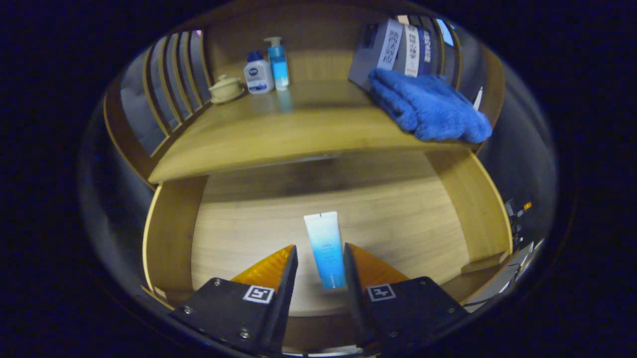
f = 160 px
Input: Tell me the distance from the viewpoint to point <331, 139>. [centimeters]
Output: I'd estimate 16.7 centimeters.
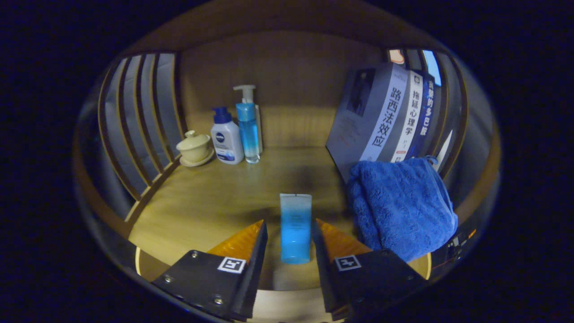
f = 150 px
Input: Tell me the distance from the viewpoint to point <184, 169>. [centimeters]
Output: I'd estimate 27.2 centimeters.
